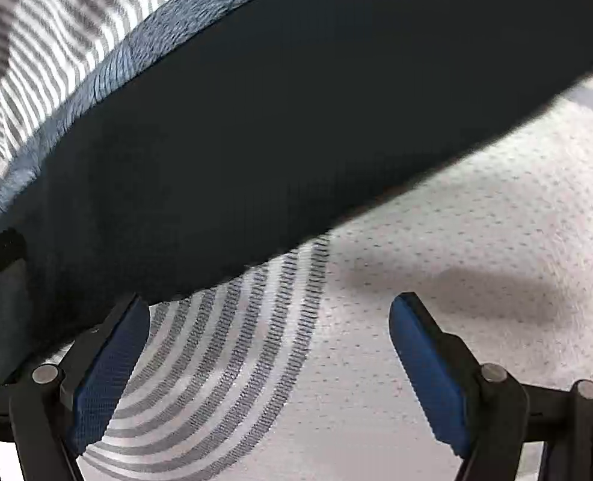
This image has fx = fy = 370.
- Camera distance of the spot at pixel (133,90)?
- 183 mm.
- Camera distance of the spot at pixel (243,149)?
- 160 mm.
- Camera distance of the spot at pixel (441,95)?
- 129 mm.
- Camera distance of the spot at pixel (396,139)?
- 137 mm.
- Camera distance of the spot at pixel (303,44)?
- 147 mm.
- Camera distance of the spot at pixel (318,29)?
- 143 mm.
